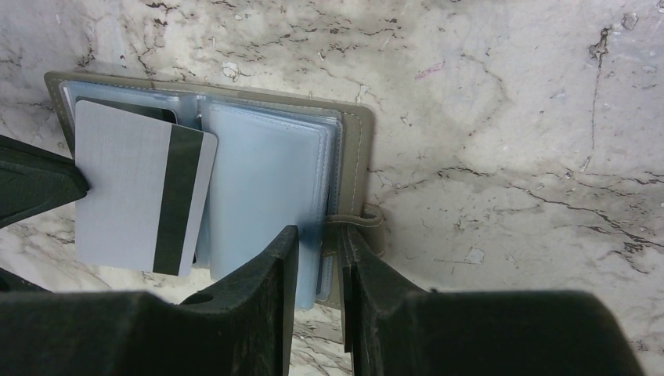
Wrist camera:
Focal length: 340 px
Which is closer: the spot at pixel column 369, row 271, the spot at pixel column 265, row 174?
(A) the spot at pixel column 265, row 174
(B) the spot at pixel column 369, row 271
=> B
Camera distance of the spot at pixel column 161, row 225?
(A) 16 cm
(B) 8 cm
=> A
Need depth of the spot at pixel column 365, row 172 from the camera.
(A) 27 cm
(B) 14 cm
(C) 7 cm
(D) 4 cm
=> B
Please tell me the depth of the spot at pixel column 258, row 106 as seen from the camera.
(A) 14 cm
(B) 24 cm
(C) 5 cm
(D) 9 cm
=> A
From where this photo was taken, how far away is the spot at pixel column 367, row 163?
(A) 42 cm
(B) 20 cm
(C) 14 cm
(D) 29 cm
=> C
